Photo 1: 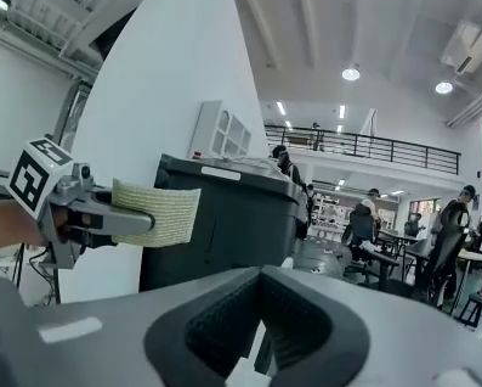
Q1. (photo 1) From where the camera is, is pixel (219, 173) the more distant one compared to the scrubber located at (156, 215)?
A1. yes

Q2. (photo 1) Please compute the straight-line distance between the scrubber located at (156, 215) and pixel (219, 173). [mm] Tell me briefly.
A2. roughly 312 mm

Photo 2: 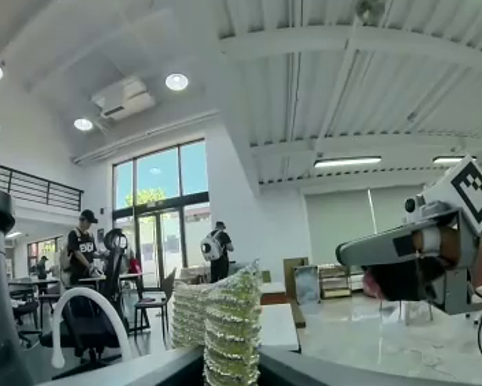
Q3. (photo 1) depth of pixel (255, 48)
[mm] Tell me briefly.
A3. 4754 mm from the camera.

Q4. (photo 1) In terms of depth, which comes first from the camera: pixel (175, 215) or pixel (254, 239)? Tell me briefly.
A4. pixel (175, 215)

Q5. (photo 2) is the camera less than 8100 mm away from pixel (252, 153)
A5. yes

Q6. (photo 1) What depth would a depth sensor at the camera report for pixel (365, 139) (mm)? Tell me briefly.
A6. Close to 4715 mm.

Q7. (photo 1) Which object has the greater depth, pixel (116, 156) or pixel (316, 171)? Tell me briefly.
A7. Pixel (316, 171) is the farther one.

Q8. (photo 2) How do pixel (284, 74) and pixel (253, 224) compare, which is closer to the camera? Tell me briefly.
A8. The nearer one is pixel (284, 74).

